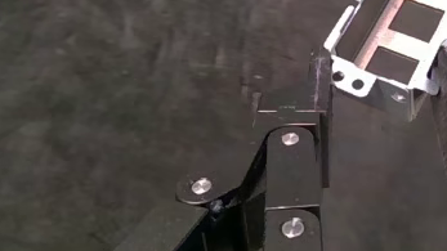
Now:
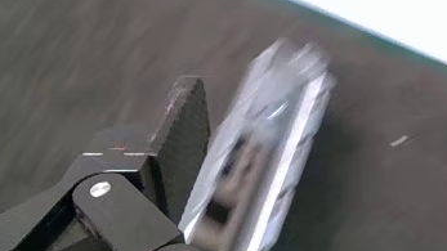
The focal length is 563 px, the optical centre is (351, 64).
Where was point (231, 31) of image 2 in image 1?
out of view
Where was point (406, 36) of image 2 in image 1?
out of view
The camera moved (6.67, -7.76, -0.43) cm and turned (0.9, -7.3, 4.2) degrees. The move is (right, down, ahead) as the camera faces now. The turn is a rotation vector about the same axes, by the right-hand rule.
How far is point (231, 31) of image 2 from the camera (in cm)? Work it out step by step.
Same point in image 1: out of view, so can't triangulate
Estimated depth ~ 27.0 cm
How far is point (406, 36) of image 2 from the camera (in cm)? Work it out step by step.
Same point in image 1: out of view, so can't triangulate
Estimated depth ~ 35.7 cm
